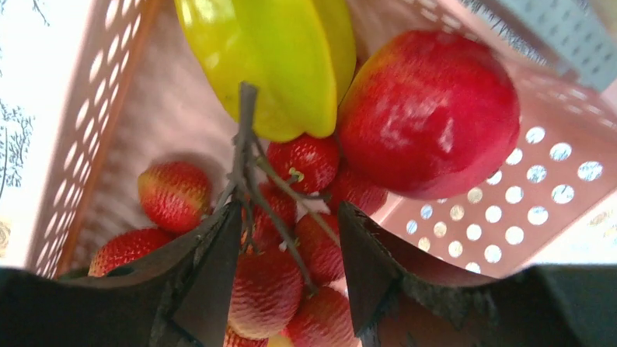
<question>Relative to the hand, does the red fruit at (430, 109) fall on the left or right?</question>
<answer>Compared with the jaws, the red fruit at (430, 109) is off to the right.</answer>
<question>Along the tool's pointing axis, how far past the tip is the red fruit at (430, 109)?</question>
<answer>The gripper's remaining advance to be level with the red fruit at (430, 109) is 0.4 in.</answer>
